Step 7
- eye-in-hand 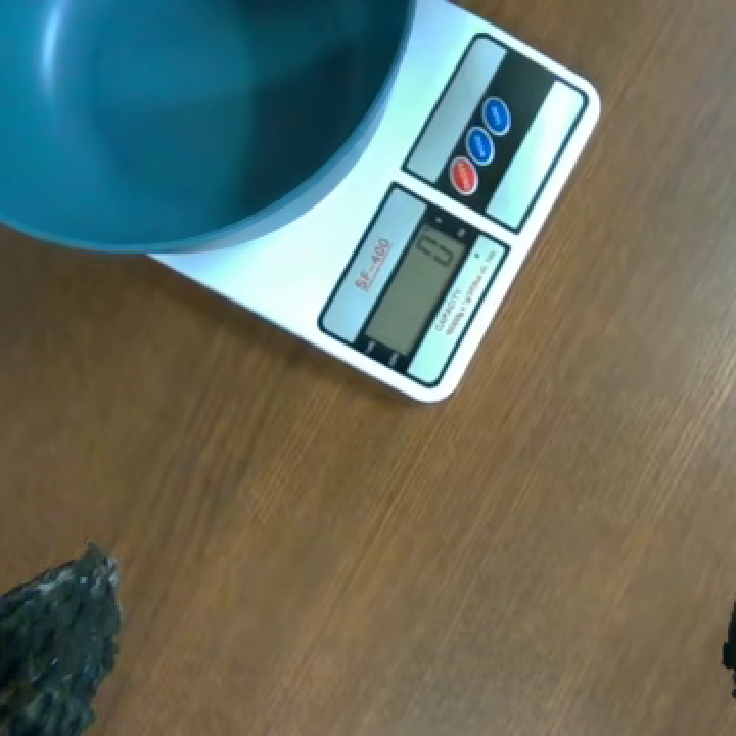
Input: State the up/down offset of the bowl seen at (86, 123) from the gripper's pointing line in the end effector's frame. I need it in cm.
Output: up 4.5 cm
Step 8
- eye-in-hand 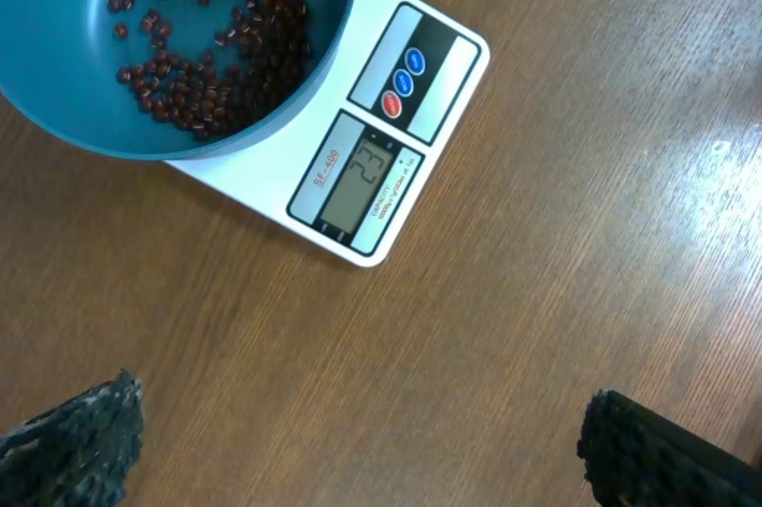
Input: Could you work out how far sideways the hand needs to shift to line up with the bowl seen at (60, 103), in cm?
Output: left 14.2 cm
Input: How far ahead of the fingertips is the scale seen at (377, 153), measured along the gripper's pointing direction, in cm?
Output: 19.9 cm
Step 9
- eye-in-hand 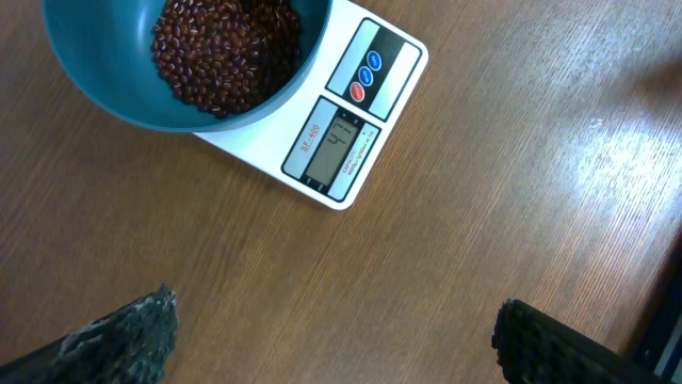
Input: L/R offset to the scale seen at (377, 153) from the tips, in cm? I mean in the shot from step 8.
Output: right 0.4 cm
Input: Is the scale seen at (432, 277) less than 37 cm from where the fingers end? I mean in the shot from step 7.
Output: yes
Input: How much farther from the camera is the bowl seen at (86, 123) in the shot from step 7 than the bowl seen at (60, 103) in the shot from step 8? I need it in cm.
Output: 3.9 cm
